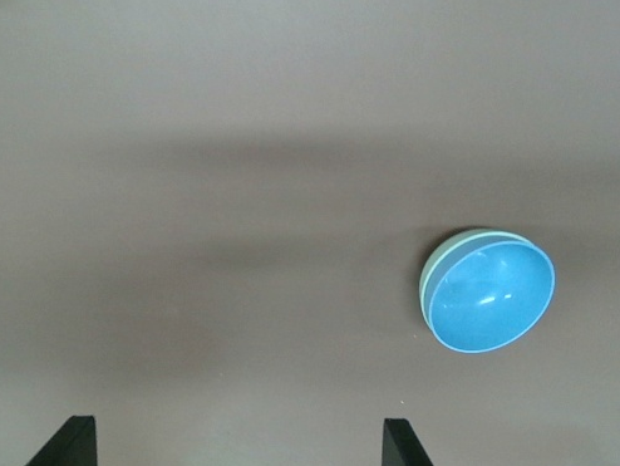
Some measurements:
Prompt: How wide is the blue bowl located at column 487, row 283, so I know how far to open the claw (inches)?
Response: 5.3 in.

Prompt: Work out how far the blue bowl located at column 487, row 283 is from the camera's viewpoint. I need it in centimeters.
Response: 54.6 cm.

